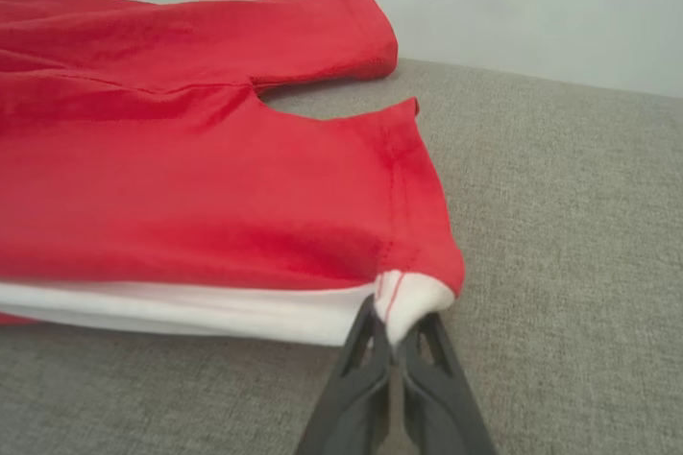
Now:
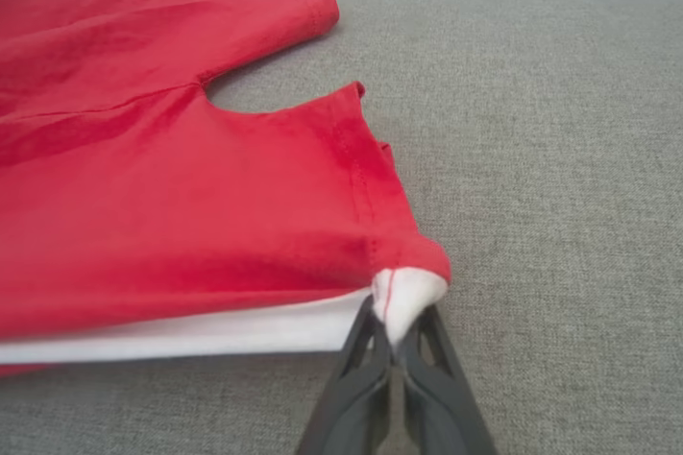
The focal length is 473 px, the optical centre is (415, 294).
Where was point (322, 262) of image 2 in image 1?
moved
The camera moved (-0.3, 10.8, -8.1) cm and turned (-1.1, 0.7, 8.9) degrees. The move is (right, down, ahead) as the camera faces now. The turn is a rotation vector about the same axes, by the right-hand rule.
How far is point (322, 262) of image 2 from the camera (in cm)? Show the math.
Match in image 1: it moved, so can't triangulate
Depth by eye ≈ 14.4 cm
